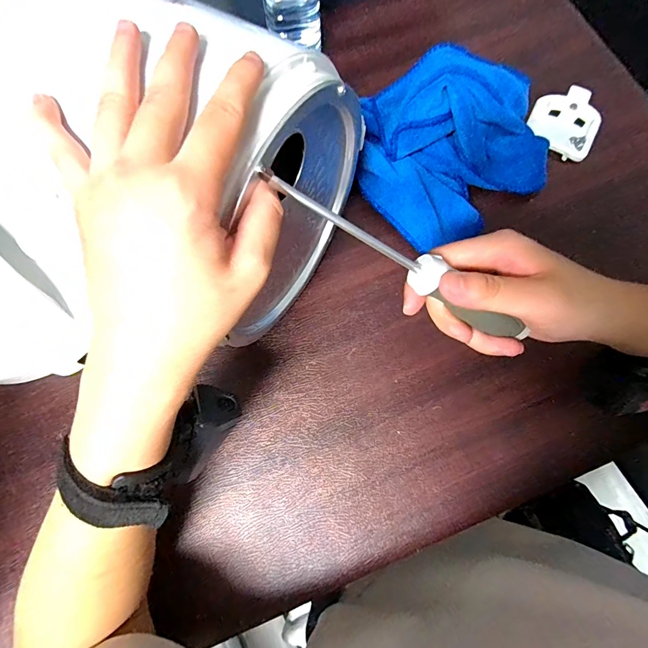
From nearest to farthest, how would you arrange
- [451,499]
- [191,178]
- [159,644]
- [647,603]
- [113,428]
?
[191,178]
[113,428]
[647,603]
[159,644]
[451,499]

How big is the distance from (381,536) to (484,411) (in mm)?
141

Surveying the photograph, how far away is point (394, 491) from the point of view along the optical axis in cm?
31.8

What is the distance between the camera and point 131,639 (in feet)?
0.776

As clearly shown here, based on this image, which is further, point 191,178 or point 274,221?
point 274,221

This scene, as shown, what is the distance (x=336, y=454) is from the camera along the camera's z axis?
328 mm

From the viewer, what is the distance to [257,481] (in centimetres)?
32.5

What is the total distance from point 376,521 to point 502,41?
1.921ft

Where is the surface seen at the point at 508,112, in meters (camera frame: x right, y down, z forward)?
(0.174, -0.199, 0.345)

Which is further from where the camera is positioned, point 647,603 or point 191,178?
point 647,603

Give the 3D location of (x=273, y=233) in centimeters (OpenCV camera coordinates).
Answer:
(-2.4, -4.4, 17.7)

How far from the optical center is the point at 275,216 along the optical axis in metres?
0.179

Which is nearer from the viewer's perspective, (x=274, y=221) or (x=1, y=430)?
(x=274, y=221)

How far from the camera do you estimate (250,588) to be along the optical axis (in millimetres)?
303

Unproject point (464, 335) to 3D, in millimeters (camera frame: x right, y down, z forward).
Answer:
(88, 7, 230)

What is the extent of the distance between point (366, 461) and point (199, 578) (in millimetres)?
169

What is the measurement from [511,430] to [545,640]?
15.1 cm

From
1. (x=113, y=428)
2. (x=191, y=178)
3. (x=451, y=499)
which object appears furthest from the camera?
(x=451, y=499)

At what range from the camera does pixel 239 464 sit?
329mm

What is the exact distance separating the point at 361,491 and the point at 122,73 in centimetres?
32.5

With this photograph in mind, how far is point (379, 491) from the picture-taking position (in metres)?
0.319

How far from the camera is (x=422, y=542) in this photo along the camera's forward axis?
30.7 cm

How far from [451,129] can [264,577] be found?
428 mm
